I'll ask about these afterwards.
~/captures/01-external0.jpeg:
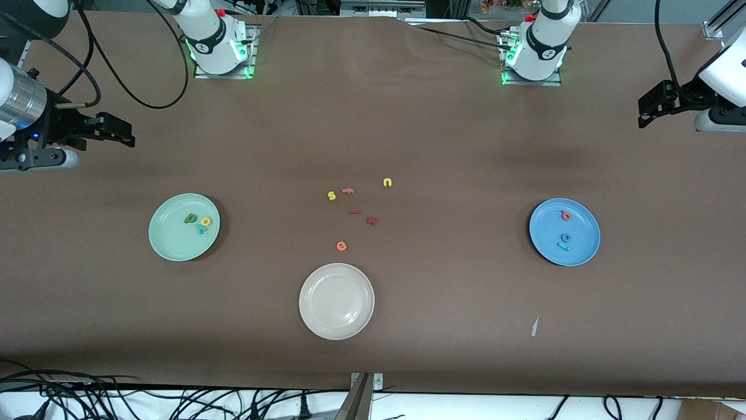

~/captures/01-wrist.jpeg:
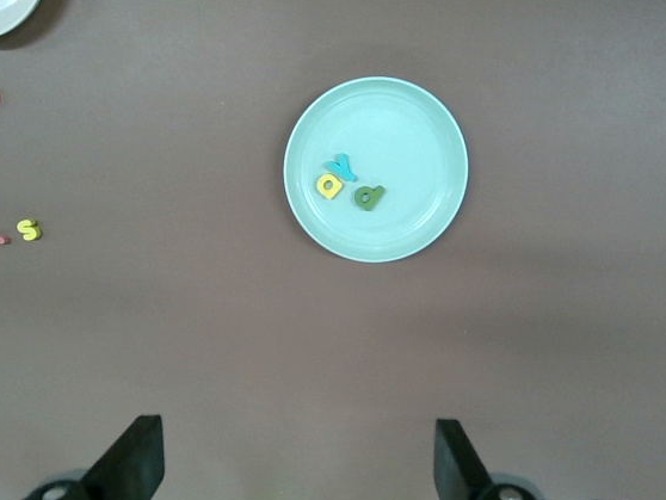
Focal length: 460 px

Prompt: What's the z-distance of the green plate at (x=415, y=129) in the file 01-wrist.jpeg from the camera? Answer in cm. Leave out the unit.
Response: 50.2

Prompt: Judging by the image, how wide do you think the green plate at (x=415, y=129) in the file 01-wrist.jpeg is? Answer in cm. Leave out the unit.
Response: 19.9

